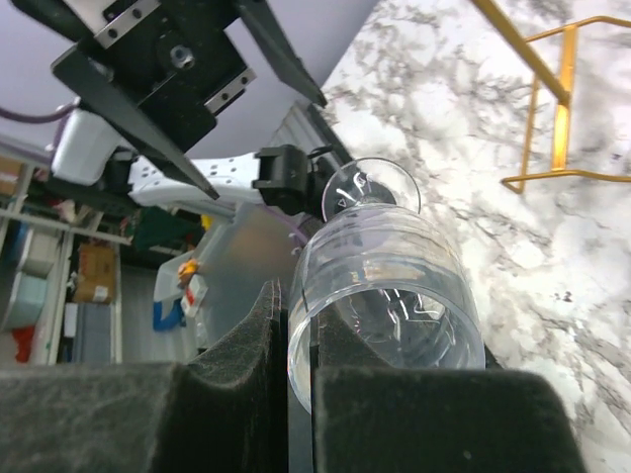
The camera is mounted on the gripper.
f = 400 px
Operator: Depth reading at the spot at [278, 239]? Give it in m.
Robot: 0.768 m
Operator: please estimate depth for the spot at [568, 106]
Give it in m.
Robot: 0.359 m
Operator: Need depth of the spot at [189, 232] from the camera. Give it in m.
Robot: 2.661 m
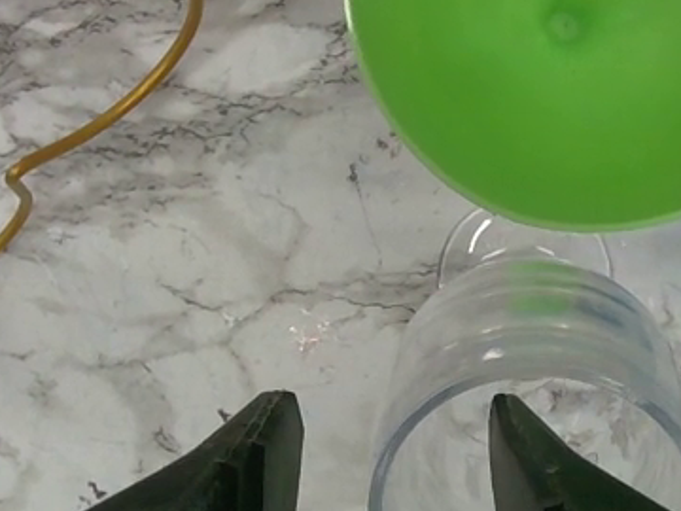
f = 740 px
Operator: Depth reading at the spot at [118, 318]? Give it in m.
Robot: 0.334 m
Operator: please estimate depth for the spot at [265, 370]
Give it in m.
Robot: 0.323 m
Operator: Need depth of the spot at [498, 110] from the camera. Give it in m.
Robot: 0.173 m
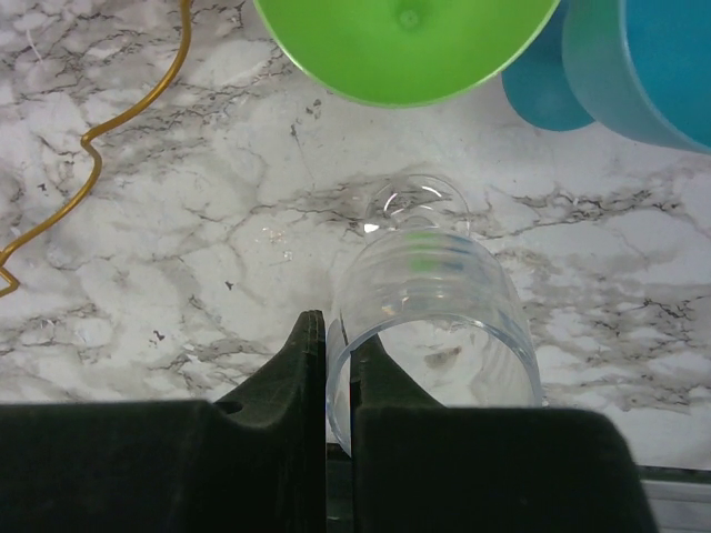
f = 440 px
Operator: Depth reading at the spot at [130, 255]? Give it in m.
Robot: 0.326 m
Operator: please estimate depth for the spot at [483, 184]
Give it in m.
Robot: 0.281 m
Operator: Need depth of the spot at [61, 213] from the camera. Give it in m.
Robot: 0.302 m
